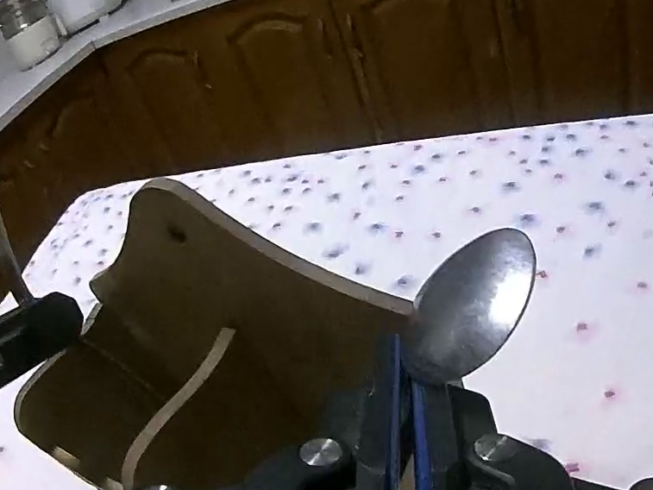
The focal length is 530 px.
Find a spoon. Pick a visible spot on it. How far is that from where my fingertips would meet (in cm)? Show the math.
Where the fingertips would meet: pixel (401, 355), depth ≈ 12.9 cm
Spoon: pixel (469, 307), depth ≈ 10.6 cm
Ahead = object depth - fingertip depth = 10.6 - 12.9 = -2.3 cm
Right of the fingertips ≈ 1.4 cm
Down from the fingertips ≈ -1.7 cm
Total distance = √(ahead² + right² + down²) = √((-2.3)² + 1.4² + (-1.7)²) = 3.2 cm
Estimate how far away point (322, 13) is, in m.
1.128
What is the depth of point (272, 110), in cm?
132.0
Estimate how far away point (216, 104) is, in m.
1.330
